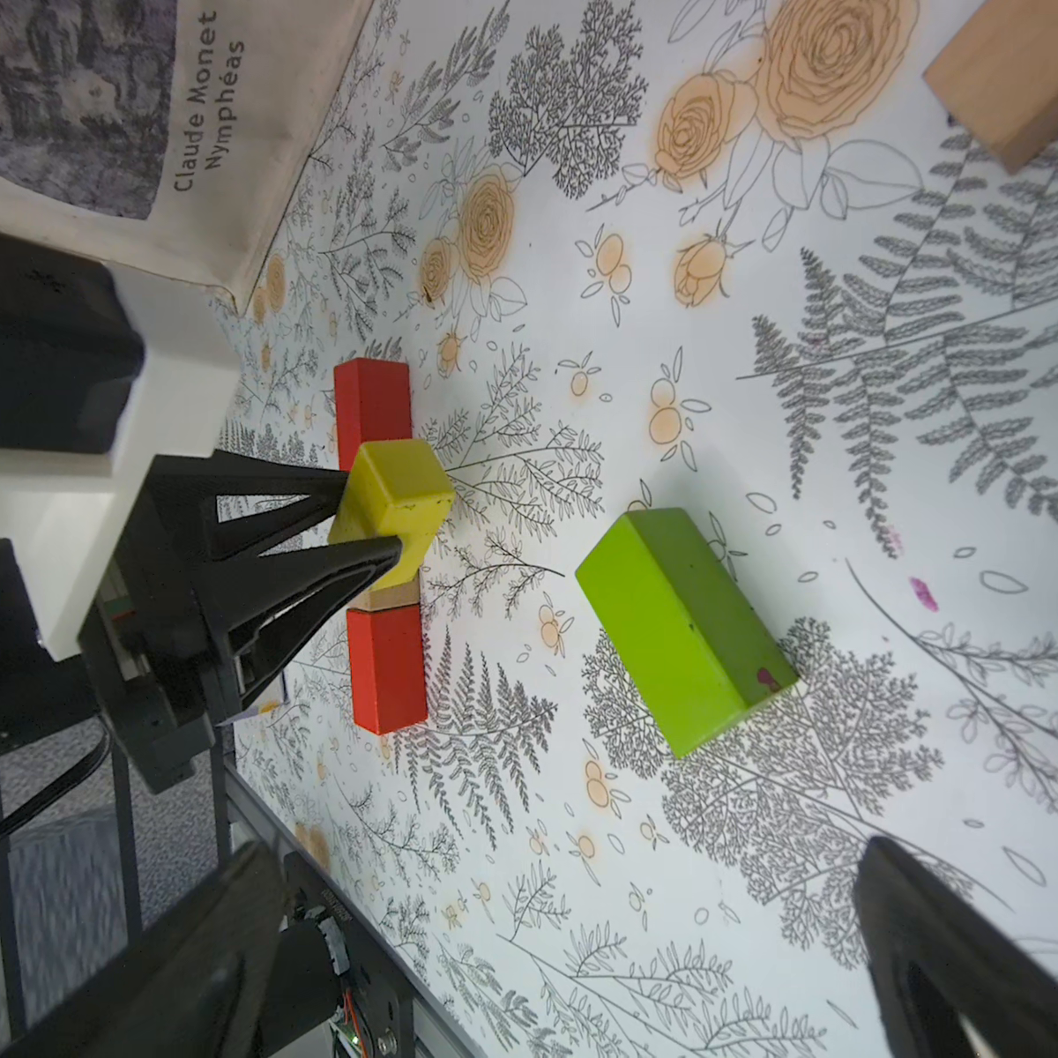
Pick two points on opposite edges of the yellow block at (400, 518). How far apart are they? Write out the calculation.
Real size ≈ 4.0 cm
Opposite edges: (343, 497), (438, 533)
Size in the image = √((438 - 343)² + (533 - 497)²) = 102 px
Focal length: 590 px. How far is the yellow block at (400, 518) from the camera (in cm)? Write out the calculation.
Depth = focal length × real size / size in the image = 590 × 4.0 / 102 = 23.1 cm
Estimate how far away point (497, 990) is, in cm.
29.1
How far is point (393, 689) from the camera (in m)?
0.310
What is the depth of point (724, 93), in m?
0.173
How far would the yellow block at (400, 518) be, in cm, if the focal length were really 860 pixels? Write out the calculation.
Depth = focal length × real size / size in the image = 860 × 4.0 / 102 = 33.7 cm
